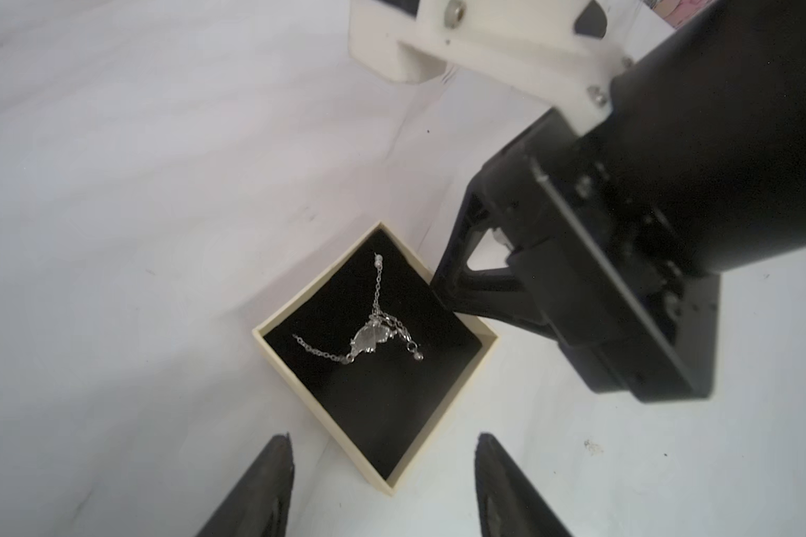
Q: If the end effector travels 2cm straight along where it's pointed, does it stop short of the black foam insert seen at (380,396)?
A: yes
Q: Is the black foam insert within 2.8cm of the gripper's line of approach?
A: no
